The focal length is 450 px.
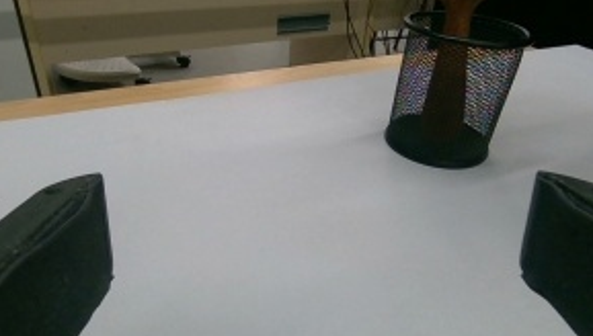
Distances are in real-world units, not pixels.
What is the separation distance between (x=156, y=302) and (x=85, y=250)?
152 mm

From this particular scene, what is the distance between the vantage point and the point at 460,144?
1.117 feet

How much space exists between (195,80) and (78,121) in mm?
172

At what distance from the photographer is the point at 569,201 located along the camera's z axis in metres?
0.082

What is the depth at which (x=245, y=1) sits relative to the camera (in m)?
1.477

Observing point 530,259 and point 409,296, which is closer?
point 530,259

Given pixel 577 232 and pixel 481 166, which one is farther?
pixel 481 166

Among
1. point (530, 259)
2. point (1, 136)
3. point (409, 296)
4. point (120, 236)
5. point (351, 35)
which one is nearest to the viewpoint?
point (530, 259)

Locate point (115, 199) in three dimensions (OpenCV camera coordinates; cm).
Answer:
(-11.8, 2.1, 28.4)

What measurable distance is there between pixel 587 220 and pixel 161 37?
1485 millimetres

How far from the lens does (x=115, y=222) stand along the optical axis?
0.264 m

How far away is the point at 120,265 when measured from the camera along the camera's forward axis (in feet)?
0.773

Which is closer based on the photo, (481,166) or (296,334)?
(296,334)

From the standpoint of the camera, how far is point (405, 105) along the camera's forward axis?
0.348 meters

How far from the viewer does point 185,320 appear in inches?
8.22

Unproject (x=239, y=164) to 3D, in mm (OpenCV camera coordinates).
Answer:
(-43, -2, 330)

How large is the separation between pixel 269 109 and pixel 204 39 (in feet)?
3.850

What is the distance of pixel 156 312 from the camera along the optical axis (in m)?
0.211

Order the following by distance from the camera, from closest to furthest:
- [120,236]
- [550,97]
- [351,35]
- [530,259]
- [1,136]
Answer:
[530,259] < [120,236] < [1,136] < [550,97] < [351,35]

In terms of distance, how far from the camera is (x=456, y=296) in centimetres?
23.6

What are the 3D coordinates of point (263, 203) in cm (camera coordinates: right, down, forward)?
(-2.2, 2.3, 29.1)

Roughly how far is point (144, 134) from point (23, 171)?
9.4 centimetres

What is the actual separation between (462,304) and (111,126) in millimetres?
295
